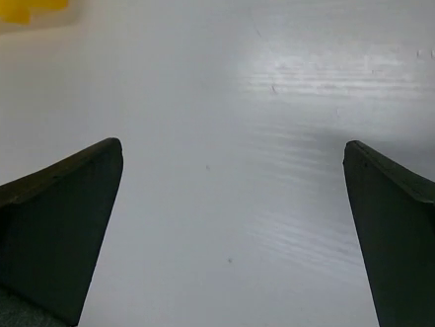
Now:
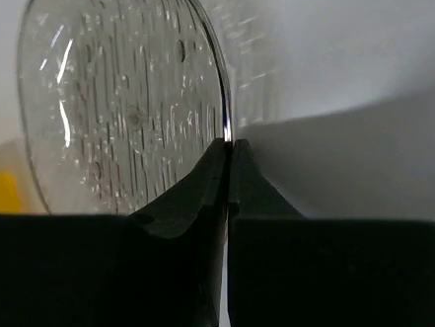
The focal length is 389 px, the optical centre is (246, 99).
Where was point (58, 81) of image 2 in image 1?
out of view
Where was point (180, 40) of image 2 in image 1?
out of view
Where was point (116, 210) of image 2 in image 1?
out of view
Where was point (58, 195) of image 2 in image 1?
out of view
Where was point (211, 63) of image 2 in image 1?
out of view
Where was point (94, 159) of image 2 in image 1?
out of view
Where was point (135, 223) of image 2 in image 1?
on the gripper
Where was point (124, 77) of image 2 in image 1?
out of view
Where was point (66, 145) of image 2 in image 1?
out of view
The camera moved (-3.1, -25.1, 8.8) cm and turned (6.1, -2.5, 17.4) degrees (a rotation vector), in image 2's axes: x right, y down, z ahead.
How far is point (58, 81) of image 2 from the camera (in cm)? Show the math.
In image 1: out of view, so can't triangulate
Depth by eye ≈ 20.5 cm
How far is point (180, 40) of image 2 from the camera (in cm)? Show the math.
In image 1: out of view, so can't triangulate
Depth by eye ≈ 15.5 cm
